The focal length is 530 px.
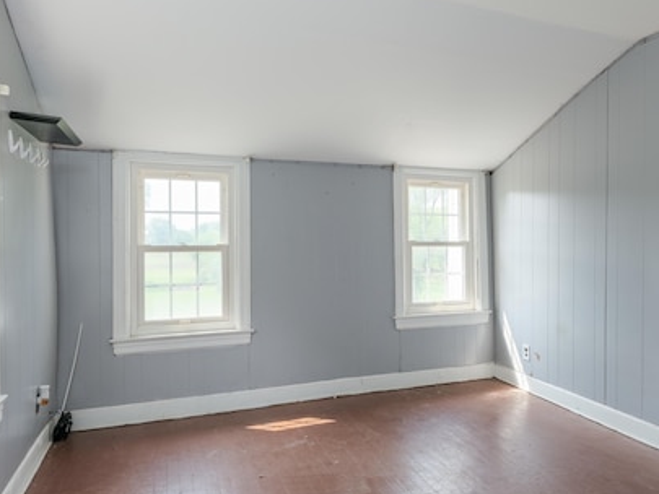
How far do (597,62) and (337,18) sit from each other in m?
1.92

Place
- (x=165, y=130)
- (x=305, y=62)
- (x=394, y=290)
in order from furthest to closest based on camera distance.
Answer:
(x=394, y=290) > (x=165, y=130) > (x=305, y=62)

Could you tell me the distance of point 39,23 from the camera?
3.01 m

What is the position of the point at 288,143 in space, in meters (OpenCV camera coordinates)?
(-0.31, -0.81, 4.40)

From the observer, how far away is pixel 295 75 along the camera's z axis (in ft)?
11.7

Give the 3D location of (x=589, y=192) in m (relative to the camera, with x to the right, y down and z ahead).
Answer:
(1.97, -0.41, 3.92)

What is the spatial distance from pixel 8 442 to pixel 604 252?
3875 millimetres

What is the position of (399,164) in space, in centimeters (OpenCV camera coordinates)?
(66, -75, 498)

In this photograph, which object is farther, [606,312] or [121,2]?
[606,312]

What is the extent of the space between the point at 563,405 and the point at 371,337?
175 cm

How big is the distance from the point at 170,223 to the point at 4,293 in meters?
1.80

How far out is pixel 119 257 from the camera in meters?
4.19

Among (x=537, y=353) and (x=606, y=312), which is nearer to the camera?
(x=606, y=312)

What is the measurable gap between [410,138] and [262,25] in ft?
5.89

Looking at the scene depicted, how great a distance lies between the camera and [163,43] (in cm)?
319

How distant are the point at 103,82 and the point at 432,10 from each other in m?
2.02

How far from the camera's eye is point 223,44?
10.6ft

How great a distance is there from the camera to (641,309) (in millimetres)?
3416

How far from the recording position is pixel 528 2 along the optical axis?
9.85ft

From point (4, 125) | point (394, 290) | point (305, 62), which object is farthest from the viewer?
point (394, 290)

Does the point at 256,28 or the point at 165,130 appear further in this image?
the point at 165,130

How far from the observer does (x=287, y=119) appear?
13.3ft

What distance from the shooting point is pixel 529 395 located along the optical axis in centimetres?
454
